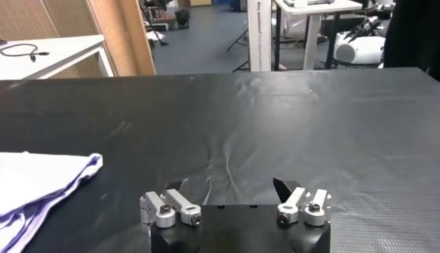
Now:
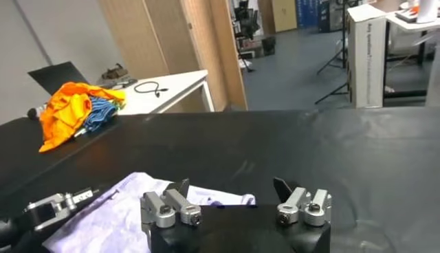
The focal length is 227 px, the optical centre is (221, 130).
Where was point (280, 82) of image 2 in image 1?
[193, 57]
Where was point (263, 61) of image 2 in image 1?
[177, 35]
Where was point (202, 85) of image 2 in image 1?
[98, 52]
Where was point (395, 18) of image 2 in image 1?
[282, 2]
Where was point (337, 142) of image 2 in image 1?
[210, 100]
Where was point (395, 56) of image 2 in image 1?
[289, 39]
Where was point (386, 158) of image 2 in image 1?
[244, 111]
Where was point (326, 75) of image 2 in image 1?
[235, 52]
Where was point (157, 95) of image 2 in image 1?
[33, 59]
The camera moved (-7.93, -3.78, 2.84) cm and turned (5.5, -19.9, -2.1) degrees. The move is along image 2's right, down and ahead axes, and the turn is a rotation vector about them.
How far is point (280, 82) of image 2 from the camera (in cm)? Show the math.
Match in image 1: (193, 57)
Lens distortion: small
With the camera's turn undone = (193, 57) rotated by (-5.5, 19.9, 2.1) degrees = (275, 80)
Disparity in x = 275 - 280 = -5 px, too small to triangulate
Depth by eye ≈ 320.2 cm
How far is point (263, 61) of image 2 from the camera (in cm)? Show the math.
Match in image 1: (177, 35)
Lens distortion: small
With the camera's turn undone = (177, 35) rotated by (-5.5, 19.9, 2.1) degrees = (260, 60)
Disparity in x = 260 - 263 = -3 px, too small to triangulate
Depth by eye ≈ 450.4 cm
